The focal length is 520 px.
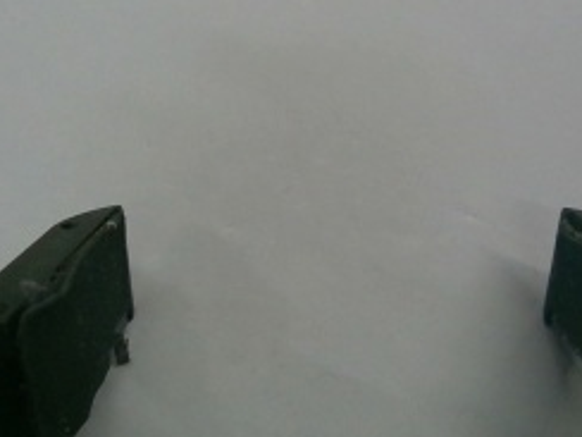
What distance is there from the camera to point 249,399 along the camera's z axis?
0.10m

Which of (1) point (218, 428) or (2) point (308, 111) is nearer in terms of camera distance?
(1) point (218, 428)

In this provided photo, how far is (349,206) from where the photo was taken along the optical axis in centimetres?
11.9

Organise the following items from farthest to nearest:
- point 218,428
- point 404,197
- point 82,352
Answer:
point 404,197 → point 218,428 → point 82,352

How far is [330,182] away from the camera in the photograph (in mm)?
122

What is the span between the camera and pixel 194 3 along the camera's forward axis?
0.15 metres

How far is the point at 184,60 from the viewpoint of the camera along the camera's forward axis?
0.448 ft

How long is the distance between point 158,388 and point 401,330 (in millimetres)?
50

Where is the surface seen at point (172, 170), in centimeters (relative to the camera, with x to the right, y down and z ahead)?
(-2.8, -1.1, 12.2)

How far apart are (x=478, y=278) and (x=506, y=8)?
3.29 inches

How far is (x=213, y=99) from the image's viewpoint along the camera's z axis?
0.431ft

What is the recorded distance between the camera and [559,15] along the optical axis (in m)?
0.15

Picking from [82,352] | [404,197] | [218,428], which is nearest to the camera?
[82,352]

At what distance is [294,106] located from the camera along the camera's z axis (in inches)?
5.15

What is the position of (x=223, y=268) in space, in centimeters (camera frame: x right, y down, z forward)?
(-1.5, 1.1, 11.2)

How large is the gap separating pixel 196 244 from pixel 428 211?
0.05 metres

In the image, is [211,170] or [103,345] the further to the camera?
[211,170]

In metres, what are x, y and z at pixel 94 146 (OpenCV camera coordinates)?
(-0.047, -0.017, 0.125)

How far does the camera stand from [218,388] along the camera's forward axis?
0.10m

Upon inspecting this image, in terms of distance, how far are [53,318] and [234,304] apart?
4.6 cm

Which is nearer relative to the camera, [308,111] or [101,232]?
[101,232]

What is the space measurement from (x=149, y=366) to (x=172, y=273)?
2.0 centimetres

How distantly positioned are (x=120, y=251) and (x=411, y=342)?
0.198 ft
